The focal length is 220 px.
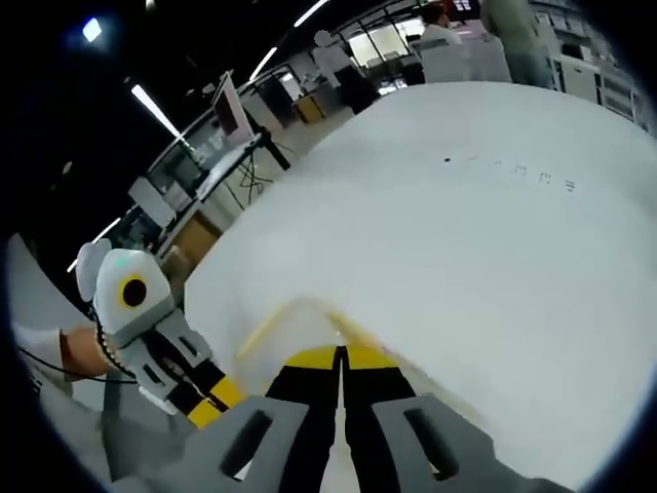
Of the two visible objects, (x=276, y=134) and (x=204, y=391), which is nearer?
(x=204, y=391)

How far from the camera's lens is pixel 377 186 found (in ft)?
1.166

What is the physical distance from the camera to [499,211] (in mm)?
205

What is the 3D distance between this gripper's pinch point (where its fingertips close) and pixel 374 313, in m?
0.095

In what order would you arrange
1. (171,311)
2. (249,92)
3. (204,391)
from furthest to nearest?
(249,92) → (171,311) → (204,391)

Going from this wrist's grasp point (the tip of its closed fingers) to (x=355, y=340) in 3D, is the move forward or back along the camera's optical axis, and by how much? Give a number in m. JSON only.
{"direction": "forward", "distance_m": 0.081}

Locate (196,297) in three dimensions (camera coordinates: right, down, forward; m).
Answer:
(-0.357, 0.121, 0.460)

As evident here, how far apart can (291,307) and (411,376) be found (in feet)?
0.584

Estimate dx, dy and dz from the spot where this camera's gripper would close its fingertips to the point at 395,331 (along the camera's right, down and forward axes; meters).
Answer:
(0.045, 0.023, 0.066)

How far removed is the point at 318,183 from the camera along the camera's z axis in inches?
18.75

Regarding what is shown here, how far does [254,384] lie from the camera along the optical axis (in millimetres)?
226

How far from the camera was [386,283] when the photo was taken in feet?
0.764

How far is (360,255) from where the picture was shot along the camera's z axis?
279 millimetres

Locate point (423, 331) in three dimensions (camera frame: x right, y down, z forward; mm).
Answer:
(79, 75, 179)

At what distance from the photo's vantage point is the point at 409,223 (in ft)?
0.882

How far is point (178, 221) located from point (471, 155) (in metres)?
2.160

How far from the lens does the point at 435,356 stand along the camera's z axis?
0.521ft

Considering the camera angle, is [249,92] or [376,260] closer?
[376,260]

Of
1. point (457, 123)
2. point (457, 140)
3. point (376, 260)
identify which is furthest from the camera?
point (457, 123)

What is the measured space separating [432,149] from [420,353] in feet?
1.144

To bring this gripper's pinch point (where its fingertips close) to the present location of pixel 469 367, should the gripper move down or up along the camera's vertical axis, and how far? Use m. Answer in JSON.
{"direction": "down", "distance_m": 0.042}

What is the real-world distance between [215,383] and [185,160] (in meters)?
5.222

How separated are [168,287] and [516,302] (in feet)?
1.016

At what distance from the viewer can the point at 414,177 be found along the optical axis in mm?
323

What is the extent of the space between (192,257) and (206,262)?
1.451m

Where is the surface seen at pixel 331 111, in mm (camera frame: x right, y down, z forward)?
(-134, -3067, 4123)
